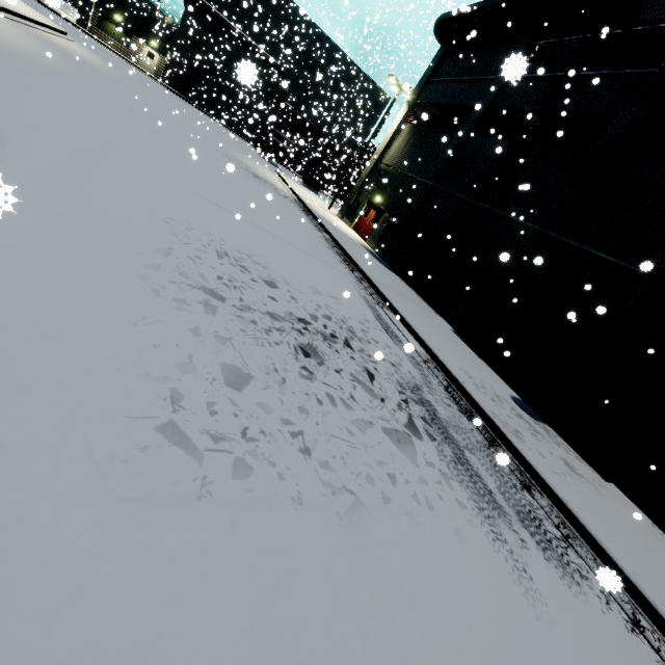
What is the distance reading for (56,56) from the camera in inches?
548

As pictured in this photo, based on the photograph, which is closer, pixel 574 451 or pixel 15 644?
pixel 15 644

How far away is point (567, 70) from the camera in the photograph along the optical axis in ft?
45.1

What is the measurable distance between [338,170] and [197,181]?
1722 inches

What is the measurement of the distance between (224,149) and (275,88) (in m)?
26.8

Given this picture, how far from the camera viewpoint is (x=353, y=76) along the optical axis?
43312mm

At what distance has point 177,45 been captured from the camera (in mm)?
36688

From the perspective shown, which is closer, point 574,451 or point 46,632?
point 46,632

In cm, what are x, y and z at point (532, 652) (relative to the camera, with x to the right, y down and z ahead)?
(185, 296, 308)

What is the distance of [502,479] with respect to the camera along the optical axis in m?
5.68

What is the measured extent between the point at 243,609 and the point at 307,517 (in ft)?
2.84

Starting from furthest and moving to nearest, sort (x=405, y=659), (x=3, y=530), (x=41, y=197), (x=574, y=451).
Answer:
(x=574, y=451), (x=41, y=197), (x=405, y=659), (x=3, y=530)

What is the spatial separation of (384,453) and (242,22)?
50.3 metres

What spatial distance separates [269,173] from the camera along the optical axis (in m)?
26.5

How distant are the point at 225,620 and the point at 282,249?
872 centimetres

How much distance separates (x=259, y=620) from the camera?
207 centimetres

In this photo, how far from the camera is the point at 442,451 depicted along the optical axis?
5.23 metres

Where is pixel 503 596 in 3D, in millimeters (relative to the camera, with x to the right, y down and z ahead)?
(1765, 2731, 3434)

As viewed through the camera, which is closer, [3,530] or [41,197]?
[3,530]

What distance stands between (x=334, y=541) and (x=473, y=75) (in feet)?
81.5

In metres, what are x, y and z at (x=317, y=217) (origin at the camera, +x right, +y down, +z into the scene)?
(-0.84, -6.39, 18.50)

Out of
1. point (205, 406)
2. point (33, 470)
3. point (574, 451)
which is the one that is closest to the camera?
point (33, 470)

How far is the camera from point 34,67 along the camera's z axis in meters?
10.3
